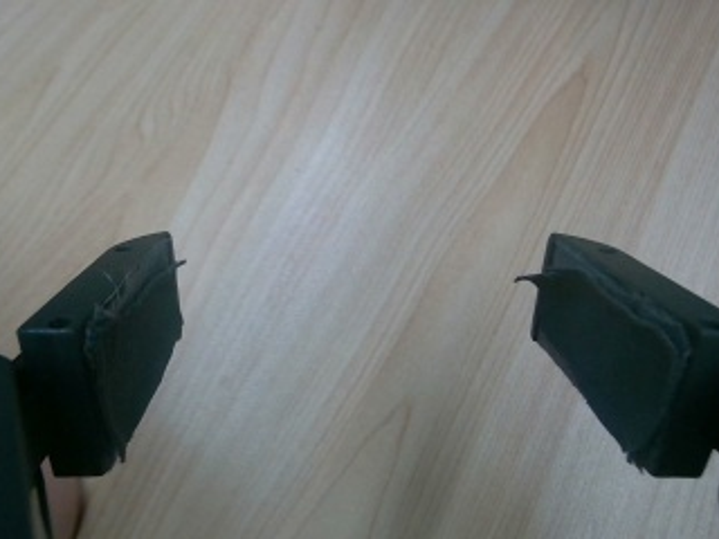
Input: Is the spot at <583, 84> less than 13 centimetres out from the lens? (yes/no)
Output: no
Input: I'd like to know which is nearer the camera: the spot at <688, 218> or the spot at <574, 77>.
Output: spot at <688, 218>
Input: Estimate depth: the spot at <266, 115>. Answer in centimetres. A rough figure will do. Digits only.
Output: 21
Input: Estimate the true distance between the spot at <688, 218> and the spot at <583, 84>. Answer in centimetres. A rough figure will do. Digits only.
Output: 6
